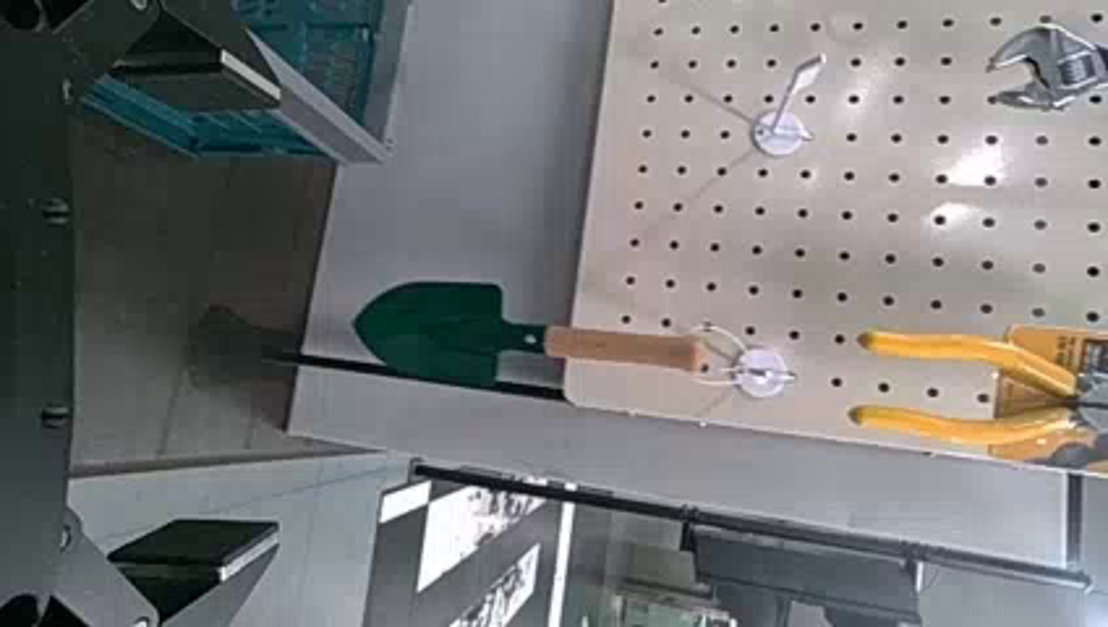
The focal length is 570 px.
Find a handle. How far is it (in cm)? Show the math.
Position in the image: (670, 351)
Opposite edges: (546, 343), (707, 356)
Apparent size = √((707 − 546)² + (356 − 343)²) = 162 px
Physical size ≈ 9.0 cm
Distance from the camera = focal length × physical size ÷ apparent size = 570 × 9.0 ÷ 162 = 31.7 cm
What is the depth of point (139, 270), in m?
0.363
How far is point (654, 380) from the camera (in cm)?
40.0
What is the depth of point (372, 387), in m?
0.494
